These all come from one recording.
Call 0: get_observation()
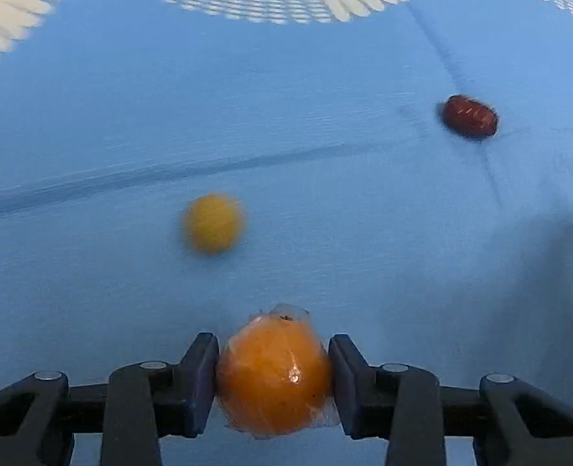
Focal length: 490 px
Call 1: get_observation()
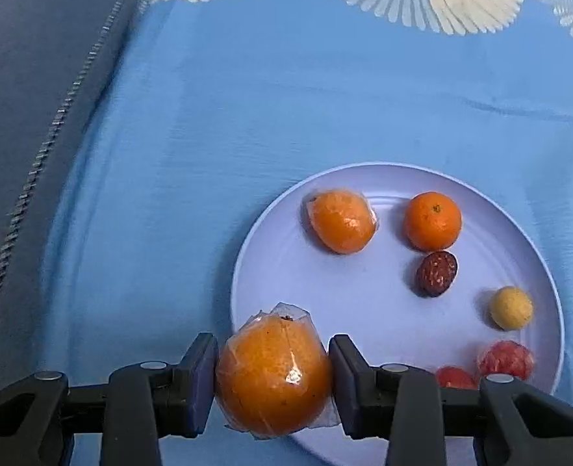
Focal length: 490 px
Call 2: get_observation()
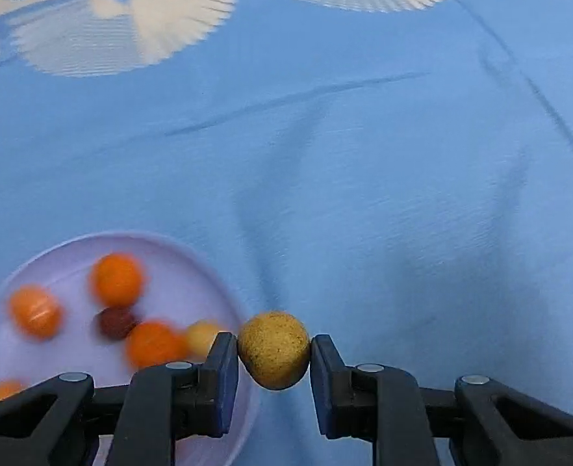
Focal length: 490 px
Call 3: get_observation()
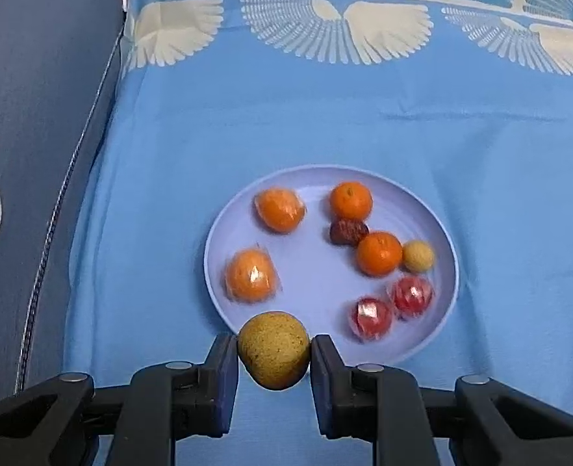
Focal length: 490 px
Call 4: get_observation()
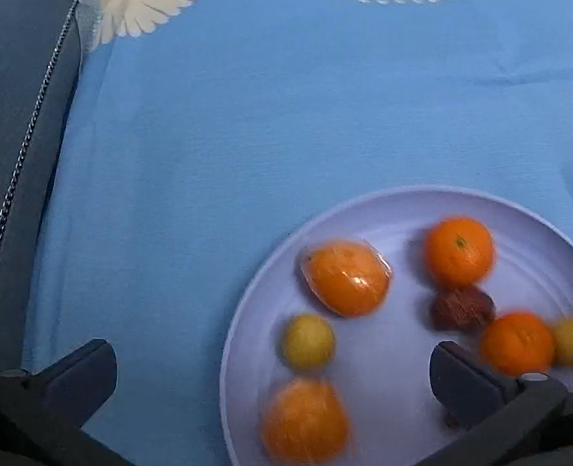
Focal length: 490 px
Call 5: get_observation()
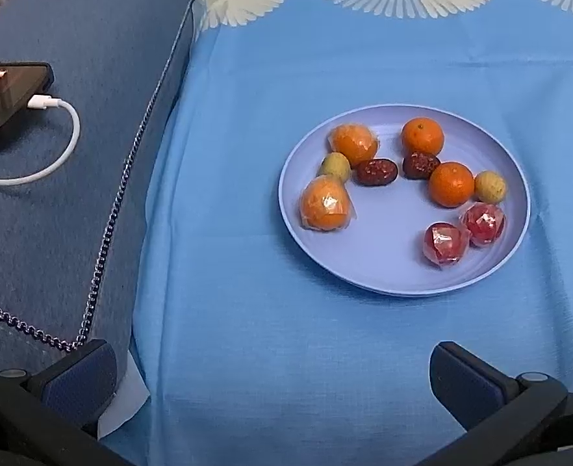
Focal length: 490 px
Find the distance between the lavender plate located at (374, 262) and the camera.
350 mm.

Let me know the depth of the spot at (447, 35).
524 mm.

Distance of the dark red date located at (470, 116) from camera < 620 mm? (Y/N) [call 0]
Y.

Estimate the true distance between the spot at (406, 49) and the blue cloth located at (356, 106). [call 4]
73 mm.

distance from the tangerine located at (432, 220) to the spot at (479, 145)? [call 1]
120 mm.

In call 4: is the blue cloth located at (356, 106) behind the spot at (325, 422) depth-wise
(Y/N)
Y.

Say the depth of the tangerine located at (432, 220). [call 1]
285 mm.

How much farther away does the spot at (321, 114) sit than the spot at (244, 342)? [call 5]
138 mm.

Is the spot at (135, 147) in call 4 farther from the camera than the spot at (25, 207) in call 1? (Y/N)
Y.

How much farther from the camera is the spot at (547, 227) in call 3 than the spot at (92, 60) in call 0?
144 mm.

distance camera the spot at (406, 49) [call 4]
339 mm.

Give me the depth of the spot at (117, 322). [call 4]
248 mm.

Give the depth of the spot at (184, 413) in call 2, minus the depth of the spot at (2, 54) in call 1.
-128 mm.

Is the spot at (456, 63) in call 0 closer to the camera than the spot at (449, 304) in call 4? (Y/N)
N.

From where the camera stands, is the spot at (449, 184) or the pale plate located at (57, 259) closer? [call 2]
The pale plate located at (57, 259).

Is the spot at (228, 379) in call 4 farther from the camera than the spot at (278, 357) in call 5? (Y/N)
N.

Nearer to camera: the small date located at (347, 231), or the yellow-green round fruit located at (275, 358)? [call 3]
The yellow-green round fruit.

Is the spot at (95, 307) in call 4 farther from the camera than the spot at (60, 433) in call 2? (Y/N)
Y.

